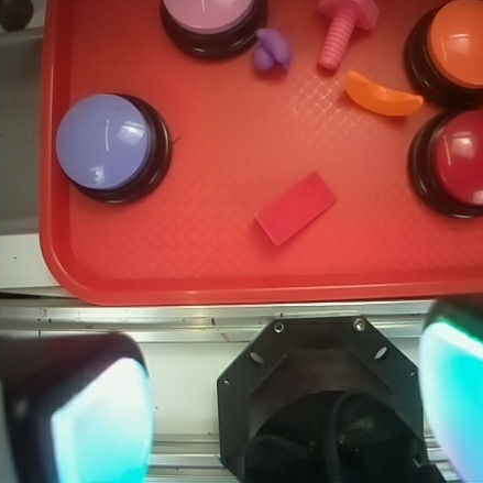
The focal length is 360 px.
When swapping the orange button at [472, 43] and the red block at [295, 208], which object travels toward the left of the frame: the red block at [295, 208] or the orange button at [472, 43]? the orange button
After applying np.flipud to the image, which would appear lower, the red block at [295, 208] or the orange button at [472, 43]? the orange button
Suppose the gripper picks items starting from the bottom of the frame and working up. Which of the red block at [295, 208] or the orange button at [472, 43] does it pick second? the orange button
